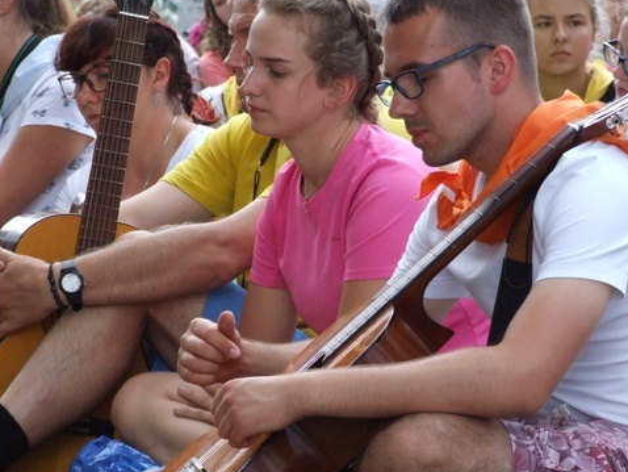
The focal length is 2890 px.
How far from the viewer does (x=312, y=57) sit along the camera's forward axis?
7647mm

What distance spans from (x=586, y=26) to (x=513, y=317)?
4.95 m

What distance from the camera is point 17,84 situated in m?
10.4

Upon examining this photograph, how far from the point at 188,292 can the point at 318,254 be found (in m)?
0.79

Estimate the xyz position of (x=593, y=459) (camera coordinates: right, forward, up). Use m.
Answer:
(0.58, 6.03, -0.47)

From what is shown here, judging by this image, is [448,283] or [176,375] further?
[176,375]

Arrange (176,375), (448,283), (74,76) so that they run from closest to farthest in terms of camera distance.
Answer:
(448,283) < (176,375) < (74,76)

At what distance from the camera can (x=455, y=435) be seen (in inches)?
228

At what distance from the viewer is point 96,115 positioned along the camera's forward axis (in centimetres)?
973

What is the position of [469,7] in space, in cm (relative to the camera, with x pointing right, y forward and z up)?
(35, 659, 52)

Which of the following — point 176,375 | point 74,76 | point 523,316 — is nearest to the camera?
point 523,316

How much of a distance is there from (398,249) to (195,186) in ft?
7.08

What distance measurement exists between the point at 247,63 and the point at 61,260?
1.00 m

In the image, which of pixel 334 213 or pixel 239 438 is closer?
pixel 239 438

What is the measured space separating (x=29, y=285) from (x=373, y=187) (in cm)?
137

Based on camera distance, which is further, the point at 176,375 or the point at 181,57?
the point at 181,57

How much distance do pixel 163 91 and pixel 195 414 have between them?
234cm

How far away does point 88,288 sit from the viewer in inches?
322

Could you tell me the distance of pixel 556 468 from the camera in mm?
5959

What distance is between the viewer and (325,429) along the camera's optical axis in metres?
5.98

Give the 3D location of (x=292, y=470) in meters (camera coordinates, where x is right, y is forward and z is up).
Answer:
(-0.04, 5.97, -0.48)

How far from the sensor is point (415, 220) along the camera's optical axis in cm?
732

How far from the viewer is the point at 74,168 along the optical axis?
10.2 m
